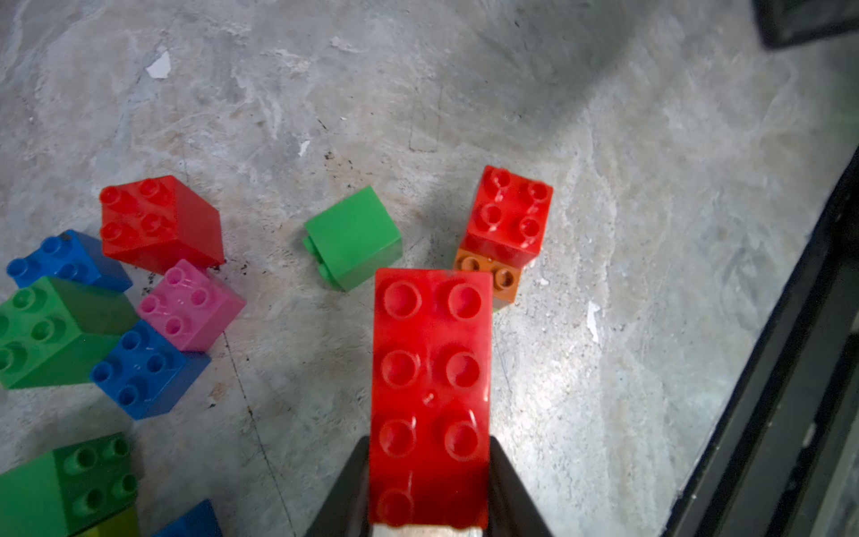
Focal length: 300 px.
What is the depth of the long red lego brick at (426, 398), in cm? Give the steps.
Physical span ≈ 3.2 cm
Opposite edges: (371, 397), (489, 400)
Span in the image = √((489 − 371)² + (400 − 397)²) = 118 px
Depth = focal length × physical span ÷ span in the image = 300 × 3.2 ÷ 118 = 8.1 cm
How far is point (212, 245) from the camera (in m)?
0.160
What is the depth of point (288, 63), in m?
0.206
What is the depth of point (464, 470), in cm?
7.9
